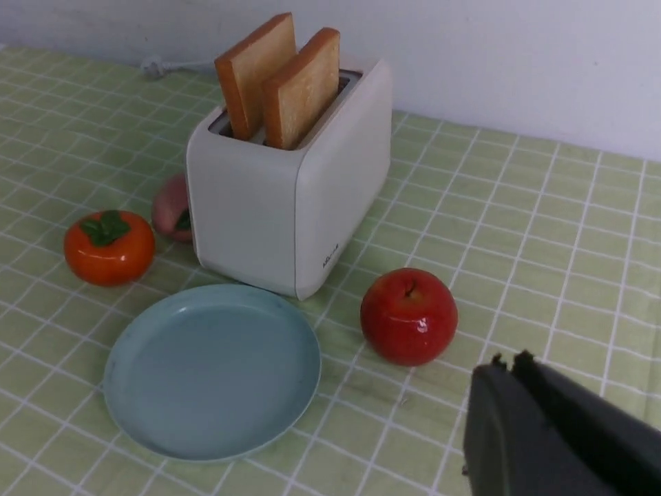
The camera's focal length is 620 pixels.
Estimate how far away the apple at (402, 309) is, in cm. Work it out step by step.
True size ≈ 7.9 cm
Edge pixels: (374, 281), (443, 351)
Size in pixels = sqrt((443 - 374)^2 + (351 - 281)^2) = 98 px
Depth = focal length * true size / size in pixels = 620 * 7.9 / 98 = 50.0 cm
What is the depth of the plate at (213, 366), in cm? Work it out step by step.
True size ≈ 18.8 cm
Edge pixels: (105, 398), (318, 349)
Size in pixels = sqrt((318 - 105)^2 + (398 - 349)^2) = 219 px
Depth = focal length * true size / size in pixels = 620 * 18.8 / 219 = 53.2 cm
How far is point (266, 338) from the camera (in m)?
0.575
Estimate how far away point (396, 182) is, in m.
0.748
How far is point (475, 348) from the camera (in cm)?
55.9
